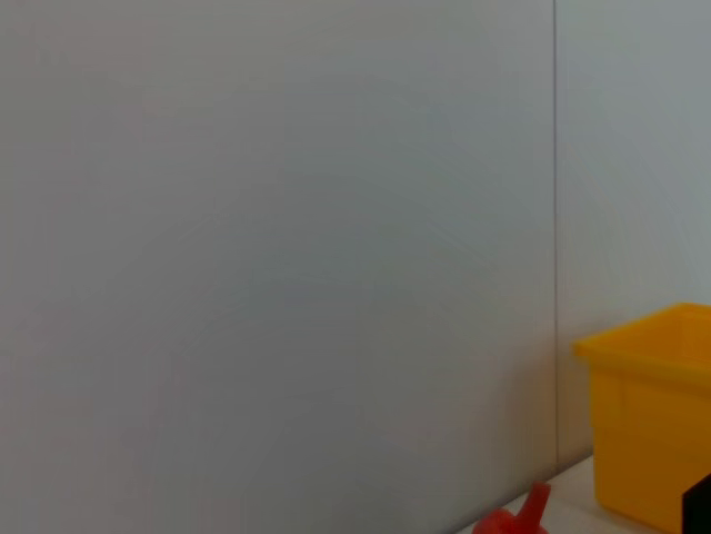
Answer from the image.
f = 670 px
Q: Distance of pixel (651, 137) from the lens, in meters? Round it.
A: About 0.56 m.
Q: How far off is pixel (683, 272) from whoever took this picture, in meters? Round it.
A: The camera is 0.62 m from pixel (683, 272).
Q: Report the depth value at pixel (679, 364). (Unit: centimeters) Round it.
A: Its depth is about 40 cm.
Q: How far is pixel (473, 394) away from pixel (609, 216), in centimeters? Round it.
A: Somewhere around 19 cm.
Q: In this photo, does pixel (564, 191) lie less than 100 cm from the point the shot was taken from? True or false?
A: True.
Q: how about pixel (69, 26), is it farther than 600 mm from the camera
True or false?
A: False.
